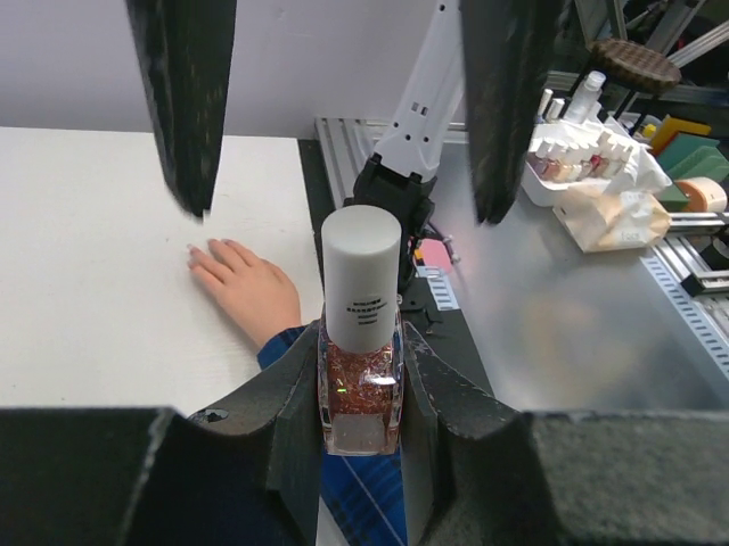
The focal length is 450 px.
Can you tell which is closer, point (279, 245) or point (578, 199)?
point (279, 245)

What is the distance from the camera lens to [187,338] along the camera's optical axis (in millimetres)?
467

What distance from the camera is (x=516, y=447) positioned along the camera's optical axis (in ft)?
0.13

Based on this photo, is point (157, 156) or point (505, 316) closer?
point (505, 316)

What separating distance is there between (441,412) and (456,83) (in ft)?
1.28

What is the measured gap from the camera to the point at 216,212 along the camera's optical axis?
58.6 centimetres

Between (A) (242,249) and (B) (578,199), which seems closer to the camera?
(A) (242,249)

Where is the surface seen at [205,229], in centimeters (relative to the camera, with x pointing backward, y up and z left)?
(-56.4, 6.4, 20.5)

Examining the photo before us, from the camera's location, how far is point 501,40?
3.21 inches

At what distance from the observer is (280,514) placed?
0.07 meters

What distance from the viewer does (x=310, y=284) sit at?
54.3 cm

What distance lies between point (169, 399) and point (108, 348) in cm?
8.6

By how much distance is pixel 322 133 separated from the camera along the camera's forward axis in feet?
2.43

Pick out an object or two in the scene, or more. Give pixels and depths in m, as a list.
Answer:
- glittery bottle (361, 393): 0.108 m
- nails (193, 247): 0.521 m

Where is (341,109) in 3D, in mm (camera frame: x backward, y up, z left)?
(-762, 291, 45)

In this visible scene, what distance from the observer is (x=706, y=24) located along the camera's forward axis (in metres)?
2.43

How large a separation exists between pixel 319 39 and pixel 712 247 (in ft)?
2.30

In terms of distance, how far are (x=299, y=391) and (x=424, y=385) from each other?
0.085ft
